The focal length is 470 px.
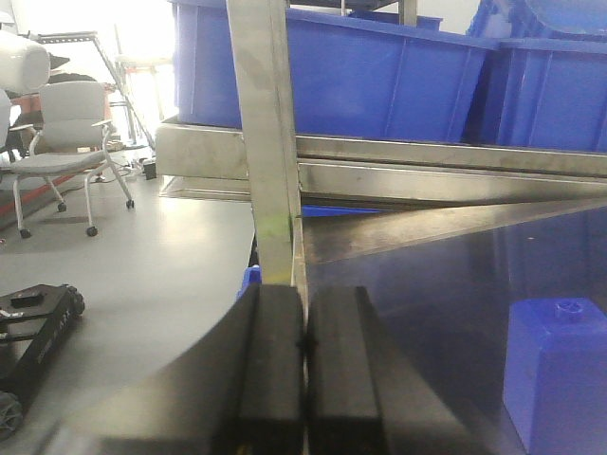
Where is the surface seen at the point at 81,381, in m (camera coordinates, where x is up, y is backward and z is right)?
(-0.520, -1.410, -0.622)

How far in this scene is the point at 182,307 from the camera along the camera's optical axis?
175.9cm

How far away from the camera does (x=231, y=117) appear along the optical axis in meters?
0.642

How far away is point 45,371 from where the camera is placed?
1.467 m

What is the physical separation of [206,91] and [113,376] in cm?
111.2

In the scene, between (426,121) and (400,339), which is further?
(426,121)

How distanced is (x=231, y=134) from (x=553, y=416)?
0.470m

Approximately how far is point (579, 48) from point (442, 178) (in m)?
0.245

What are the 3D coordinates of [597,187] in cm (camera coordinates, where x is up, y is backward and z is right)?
(2.6, -62.2, 40.3)

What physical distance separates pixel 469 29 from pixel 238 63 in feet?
1.735

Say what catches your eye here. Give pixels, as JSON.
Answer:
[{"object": "office chair", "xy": [65, 133]}]

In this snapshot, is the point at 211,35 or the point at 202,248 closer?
the point at 211,35

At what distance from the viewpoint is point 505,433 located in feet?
0.879

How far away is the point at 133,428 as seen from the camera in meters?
0.060

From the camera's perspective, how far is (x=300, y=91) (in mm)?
668

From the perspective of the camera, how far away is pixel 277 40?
546mm

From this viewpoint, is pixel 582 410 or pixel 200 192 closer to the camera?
pixel 582 410

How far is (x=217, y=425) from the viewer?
0.063 meters
